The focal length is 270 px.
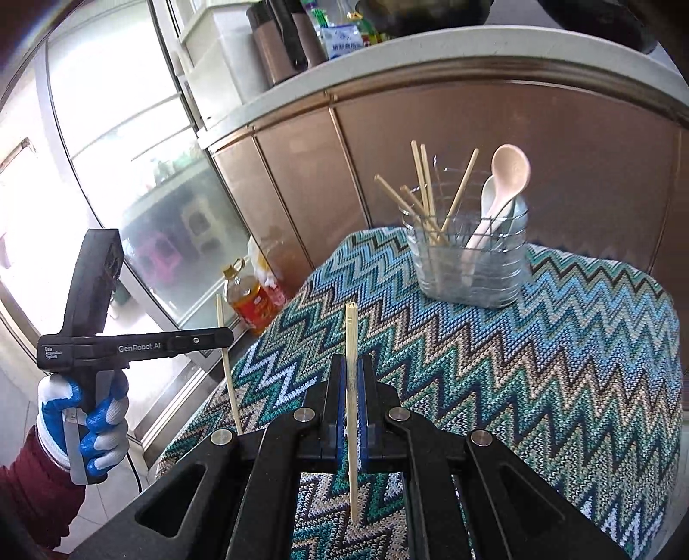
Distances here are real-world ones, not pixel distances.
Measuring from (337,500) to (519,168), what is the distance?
13.90 inches

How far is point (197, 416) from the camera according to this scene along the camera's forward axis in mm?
302

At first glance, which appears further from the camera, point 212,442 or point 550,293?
point 550,293

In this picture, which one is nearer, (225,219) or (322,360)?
(322,360)

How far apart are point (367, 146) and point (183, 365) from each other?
1244mm

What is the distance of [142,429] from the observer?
2.861ft

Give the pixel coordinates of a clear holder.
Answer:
(466,267)

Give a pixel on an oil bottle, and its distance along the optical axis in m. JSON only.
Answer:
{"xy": [252, 301], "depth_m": 0.945}

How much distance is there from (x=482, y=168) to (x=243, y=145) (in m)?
0.576

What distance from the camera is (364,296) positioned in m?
0.387

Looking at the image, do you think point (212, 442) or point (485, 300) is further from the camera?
point (485, 300)

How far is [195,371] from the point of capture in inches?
41.13

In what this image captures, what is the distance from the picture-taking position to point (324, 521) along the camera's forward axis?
0.584 ft

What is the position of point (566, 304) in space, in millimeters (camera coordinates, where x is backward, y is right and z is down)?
(-254, 273, 14)

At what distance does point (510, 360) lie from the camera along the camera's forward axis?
241 mm

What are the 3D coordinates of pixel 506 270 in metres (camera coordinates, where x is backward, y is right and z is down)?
(-0.252, 0.169, -0.025)

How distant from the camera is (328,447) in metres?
0.071

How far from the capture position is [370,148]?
1.350ft

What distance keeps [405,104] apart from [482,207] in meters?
0.205
